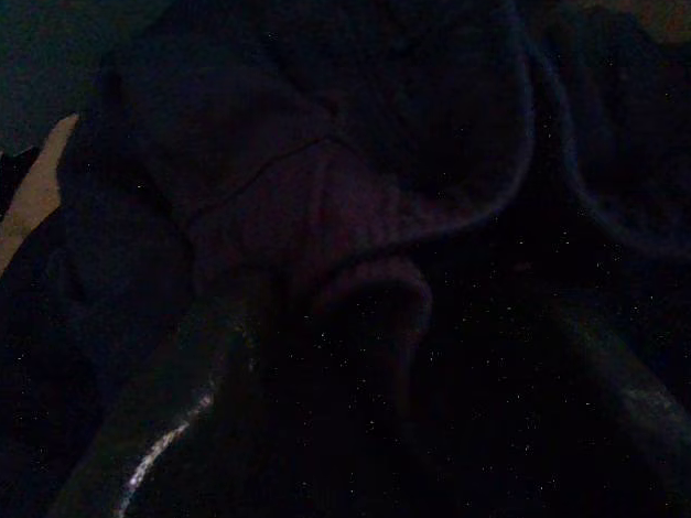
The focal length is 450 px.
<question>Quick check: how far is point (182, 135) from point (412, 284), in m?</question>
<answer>They're about 0.062 meters apart.</answer>
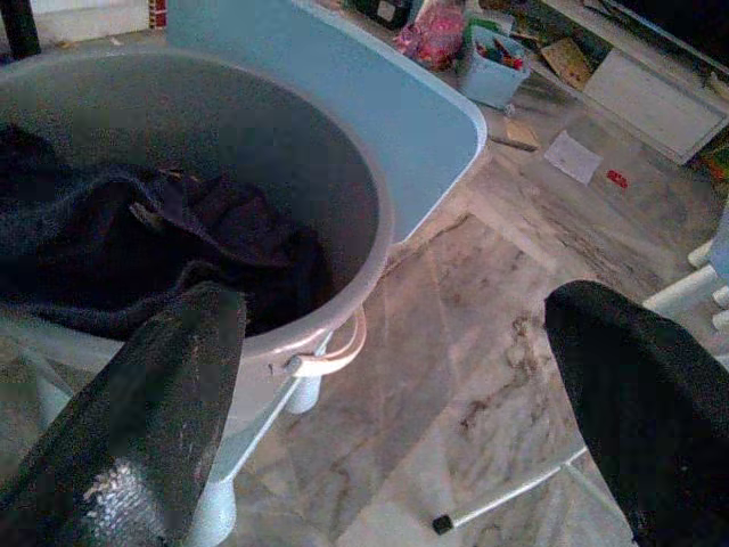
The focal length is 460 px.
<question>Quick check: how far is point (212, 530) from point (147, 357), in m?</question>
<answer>They're about 0.693 meters apart.</answer>
